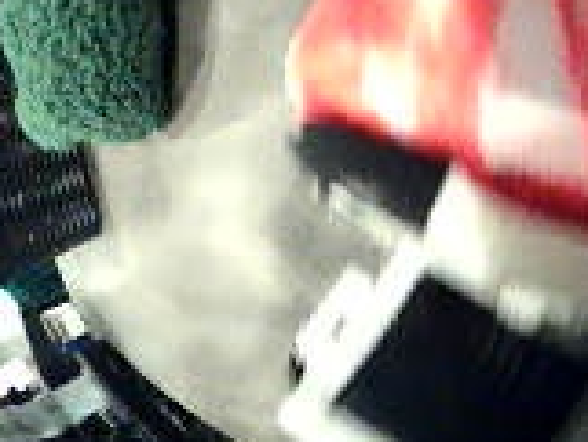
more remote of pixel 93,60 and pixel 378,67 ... pixel 93,60
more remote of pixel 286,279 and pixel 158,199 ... pixel 158,199
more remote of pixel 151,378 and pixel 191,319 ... pixel 151,378
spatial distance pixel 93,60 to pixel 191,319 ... 7.9 in
